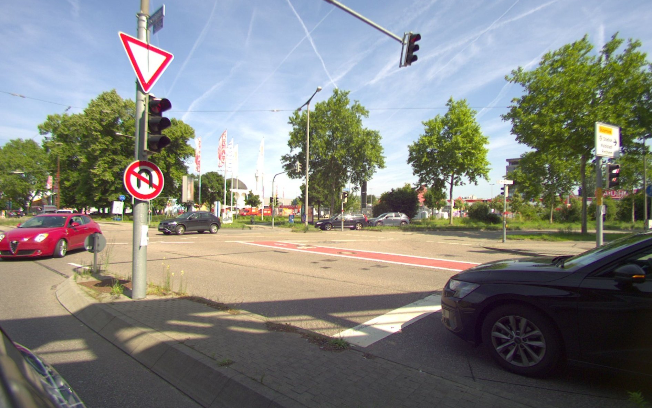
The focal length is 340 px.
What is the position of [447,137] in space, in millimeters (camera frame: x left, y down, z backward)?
(-14701, -7789, -41678)

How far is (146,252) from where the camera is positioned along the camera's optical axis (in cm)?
1293

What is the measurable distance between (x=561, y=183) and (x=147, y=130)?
2521 inches

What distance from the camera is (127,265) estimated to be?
9.75 m

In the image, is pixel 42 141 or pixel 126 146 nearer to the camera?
pixel 126 146

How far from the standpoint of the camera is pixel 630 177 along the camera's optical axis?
4729 cm

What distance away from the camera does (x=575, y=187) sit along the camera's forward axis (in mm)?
45748

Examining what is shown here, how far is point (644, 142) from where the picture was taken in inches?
797

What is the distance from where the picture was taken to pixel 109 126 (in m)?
56.9

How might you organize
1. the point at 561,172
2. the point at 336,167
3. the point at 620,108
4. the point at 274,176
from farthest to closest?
the point at 561,172
the point at 336,167
the point at 274,176
the point at 620,108

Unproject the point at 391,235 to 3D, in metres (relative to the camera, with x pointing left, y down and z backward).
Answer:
(-4.69, 2.19, -24.60)

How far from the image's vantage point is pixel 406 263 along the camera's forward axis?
10.6 meters

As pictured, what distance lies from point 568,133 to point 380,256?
1521cm

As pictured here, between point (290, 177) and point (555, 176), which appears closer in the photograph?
point (290, 177)

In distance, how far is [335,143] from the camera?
117ft

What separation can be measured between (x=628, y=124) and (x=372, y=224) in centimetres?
2006

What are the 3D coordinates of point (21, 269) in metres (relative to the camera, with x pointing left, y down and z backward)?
(8.00, 1.67, -8.90)

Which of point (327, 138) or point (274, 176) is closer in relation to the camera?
point (274, 176)

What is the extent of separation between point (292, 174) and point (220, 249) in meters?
22.8

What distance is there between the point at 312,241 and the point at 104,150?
54.0 meters

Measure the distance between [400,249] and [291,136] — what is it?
2358 centimetres

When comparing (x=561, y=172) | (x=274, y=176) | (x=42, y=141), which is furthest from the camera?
(x=42, y=141)

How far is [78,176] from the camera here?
70395 mm
